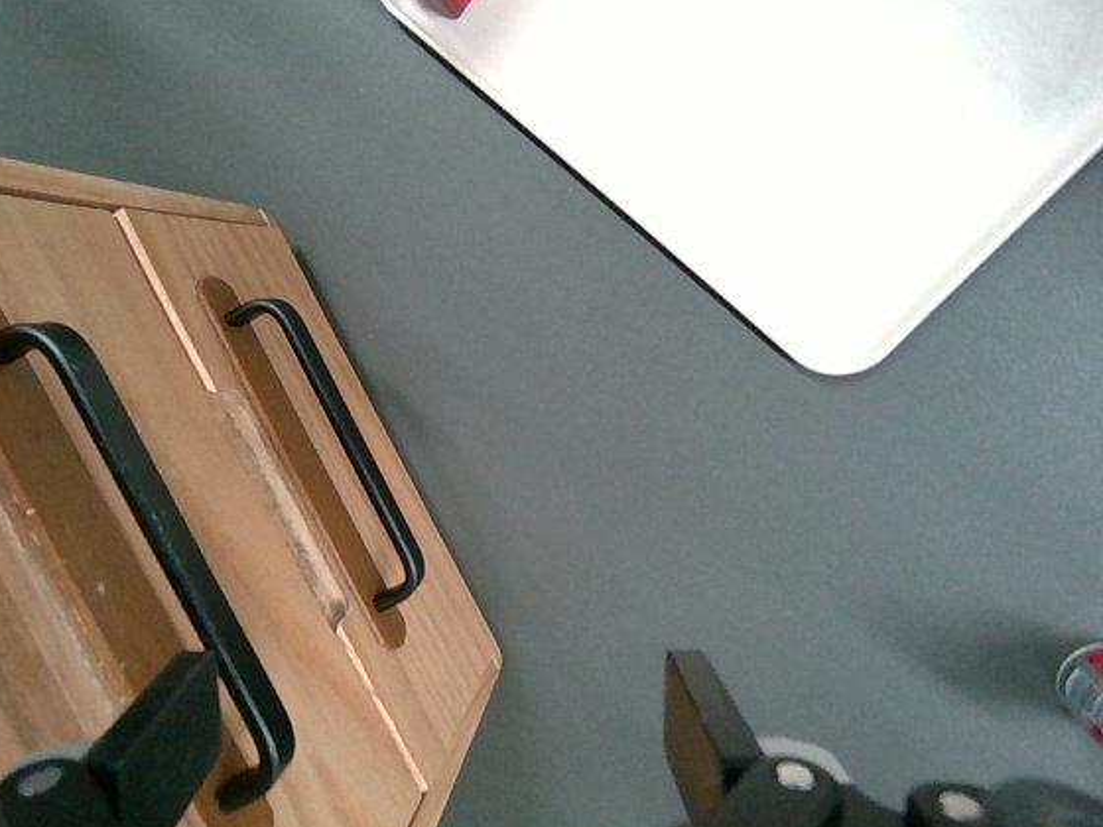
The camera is 47.3 centimeters above the table.
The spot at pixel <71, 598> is 29.1 centimeters above the table.
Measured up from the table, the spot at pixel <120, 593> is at 27.7 centimeters.
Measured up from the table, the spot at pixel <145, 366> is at 20.0 centimeters.
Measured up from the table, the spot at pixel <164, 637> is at 27.0 centimeters.
